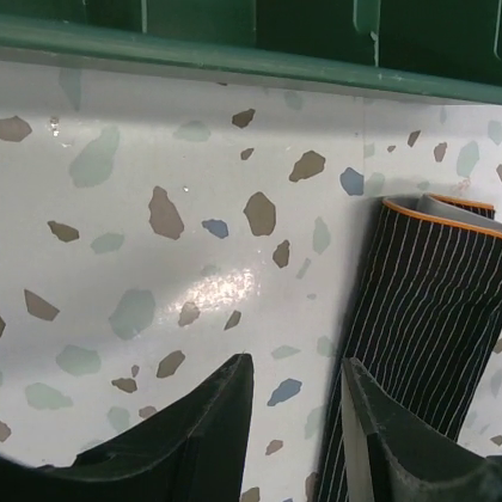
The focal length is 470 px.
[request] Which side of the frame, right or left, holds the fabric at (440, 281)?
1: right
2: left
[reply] 1
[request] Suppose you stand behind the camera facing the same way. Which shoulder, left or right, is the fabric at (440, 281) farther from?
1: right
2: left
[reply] 2
